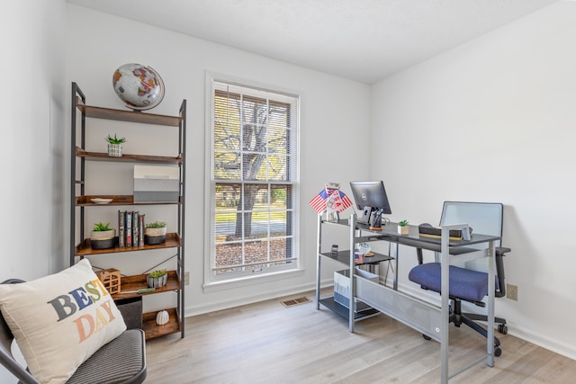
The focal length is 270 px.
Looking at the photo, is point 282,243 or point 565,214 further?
point 282,243

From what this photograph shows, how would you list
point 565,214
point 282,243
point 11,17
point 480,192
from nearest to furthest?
1. point 11,17
2. point 565,214
3. point 480,192
4. point 282,243

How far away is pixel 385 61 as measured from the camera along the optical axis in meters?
3.01

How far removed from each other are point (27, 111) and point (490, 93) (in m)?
3.42

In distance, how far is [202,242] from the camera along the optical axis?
8.55 ft

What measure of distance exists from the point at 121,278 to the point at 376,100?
139 inches

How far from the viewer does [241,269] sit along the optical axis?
2.85 metres

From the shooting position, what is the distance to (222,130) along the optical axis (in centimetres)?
274

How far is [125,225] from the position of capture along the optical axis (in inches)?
80.7

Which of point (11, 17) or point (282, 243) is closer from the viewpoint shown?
point (11, 17)

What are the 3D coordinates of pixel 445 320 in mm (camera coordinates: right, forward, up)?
(961, 1616, -783)

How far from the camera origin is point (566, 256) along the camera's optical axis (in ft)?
6.55

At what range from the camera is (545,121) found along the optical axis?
6.88 ft

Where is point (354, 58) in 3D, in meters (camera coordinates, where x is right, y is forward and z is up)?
(0.74, 2.95, 1.48)

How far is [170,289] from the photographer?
2146 mm

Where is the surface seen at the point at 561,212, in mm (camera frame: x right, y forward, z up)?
(2071, 2014, -157)

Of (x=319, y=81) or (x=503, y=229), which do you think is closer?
(x=503, y=229)

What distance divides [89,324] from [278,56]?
9.19ft

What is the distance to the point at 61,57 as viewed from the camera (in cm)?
200

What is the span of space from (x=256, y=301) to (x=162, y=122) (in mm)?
2013

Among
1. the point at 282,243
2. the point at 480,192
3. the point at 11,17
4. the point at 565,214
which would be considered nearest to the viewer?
the point at 11,17

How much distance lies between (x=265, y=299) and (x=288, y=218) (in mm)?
923

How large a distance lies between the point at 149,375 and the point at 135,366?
0.74m
